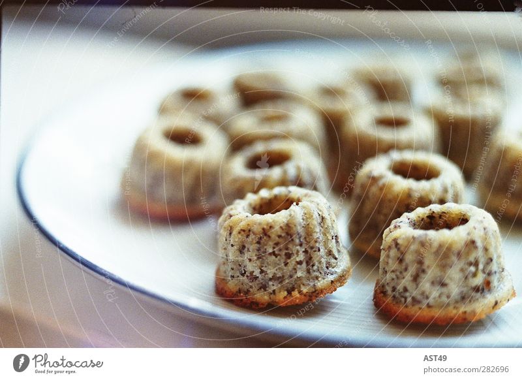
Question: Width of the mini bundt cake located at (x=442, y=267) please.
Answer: 4.1 cm.

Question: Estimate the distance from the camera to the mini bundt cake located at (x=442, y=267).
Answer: 28.2 cm.

